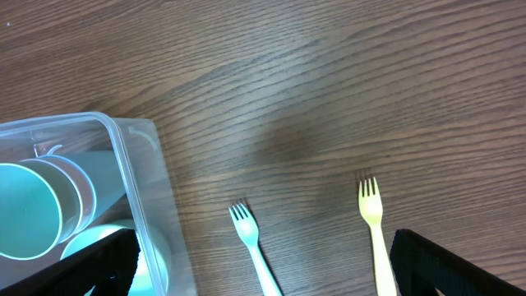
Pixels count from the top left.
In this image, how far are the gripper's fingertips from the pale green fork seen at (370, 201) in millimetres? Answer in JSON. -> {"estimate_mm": 243}
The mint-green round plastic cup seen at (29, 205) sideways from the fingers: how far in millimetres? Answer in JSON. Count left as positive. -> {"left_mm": 184}
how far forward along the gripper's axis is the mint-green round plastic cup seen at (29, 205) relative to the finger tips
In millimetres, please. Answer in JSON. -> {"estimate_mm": 98}
